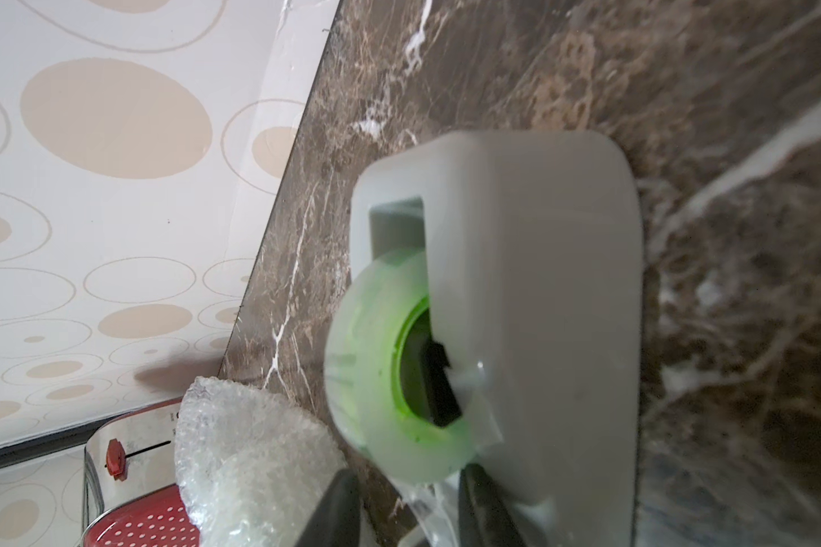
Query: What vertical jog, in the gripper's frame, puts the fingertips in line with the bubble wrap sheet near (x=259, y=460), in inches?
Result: down 3.3 inches
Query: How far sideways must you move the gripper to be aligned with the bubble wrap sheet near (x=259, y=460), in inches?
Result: left 3.1 inches
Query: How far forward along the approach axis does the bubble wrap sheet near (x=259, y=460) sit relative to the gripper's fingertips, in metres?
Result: approximately 0.072 metres
